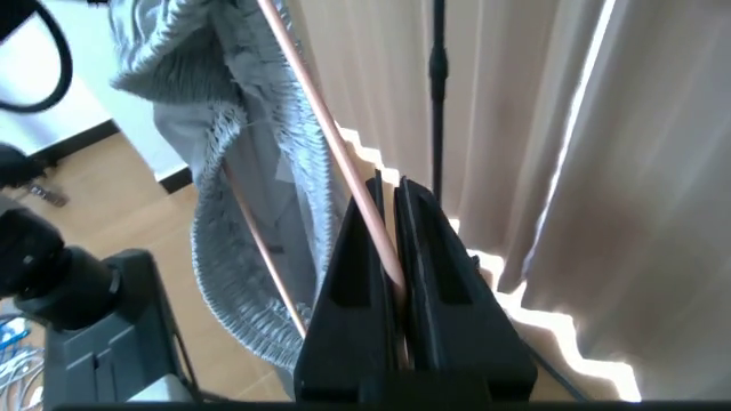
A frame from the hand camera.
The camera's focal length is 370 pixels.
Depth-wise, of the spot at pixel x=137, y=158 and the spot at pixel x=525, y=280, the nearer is the spot at pixel x=525, y=280.
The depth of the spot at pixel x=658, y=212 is 24.8 inches.
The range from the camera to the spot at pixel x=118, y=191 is 78.9 inches.
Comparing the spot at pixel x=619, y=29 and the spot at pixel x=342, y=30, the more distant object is the spot at pixel x=342, y=30.
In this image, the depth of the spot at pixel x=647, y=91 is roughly 19.6 inches.
